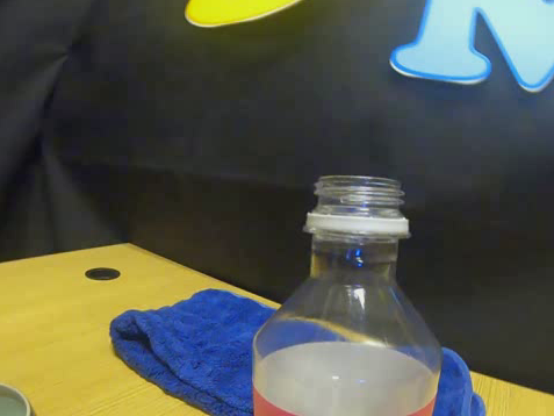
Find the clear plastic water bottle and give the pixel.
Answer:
[343,403]

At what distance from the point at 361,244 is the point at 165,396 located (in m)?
0.252

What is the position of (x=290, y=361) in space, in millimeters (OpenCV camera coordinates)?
(3, 41, 81)

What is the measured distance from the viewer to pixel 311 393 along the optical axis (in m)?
0.074

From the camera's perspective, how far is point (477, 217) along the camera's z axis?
357mm

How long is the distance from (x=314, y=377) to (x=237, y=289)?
487 millimetres

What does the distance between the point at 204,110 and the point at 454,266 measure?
1.451 ft

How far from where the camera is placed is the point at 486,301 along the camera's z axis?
13.63 inches

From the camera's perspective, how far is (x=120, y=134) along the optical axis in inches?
28.32

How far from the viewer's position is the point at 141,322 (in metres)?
0.310

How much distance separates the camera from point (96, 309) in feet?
1.377

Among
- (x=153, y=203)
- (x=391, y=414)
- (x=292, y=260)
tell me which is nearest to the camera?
(x=391, y=414)

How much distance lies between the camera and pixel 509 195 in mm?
339

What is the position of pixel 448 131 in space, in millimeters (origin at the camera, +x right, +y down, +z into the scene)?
(185, -105, 377)

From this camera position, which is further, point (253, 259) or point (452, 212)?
point (253, 259)

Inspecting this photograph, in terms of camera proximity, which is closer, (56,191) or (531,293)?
(531,293)

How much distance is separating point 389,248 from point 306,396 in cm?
4.6

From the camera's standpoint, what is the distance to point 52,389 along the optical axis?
233 millimetres
